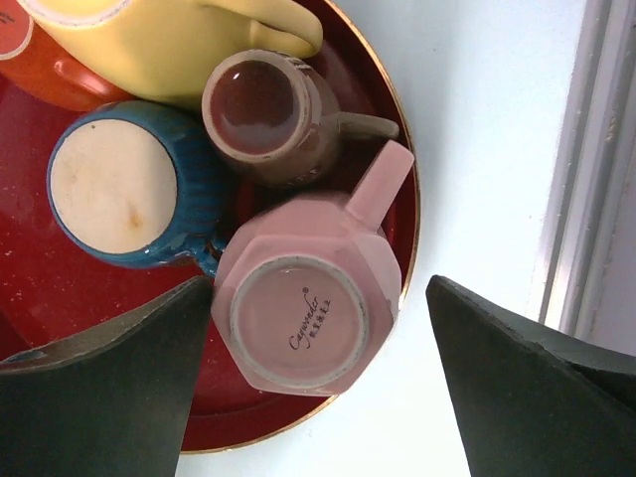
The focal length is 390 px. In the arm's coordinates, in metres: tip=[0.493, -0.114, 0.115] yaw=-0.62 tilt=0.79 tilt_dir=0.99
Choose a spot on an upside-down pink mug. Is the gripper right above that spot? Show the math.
Upside-down pink mug: pixel (298, 323)
Where the gripper would land: (319, 284)
Offset right in the image ≈ -0.005 m
Offset up in the image ≈ -0.008 m
Image right, in the arm's axes = (cos(yaw), sin(yaw)) = (cos(-0.62), sin(-0.62)) = (0.814, -0.581)
Image up, in the arm's axes = (-sin(yaw), cos(yaw)) = (0.581, 0.814)
Move = offset right · image right + offset up · image up = -0.005 · (0.814, -0.581) + (-0.008) · (0.581, 0.814) = (-0.009, -0.004) m
New position = tip + move = (0.493, -0.114) + (-0.009, -0.004) = (0.484, -0.118) m
Distance to move = √((-0.009)² + (-0.004)²) = 0.010 m
Lined up (within 0.02 m)? 0.010 < 0.02, so yes
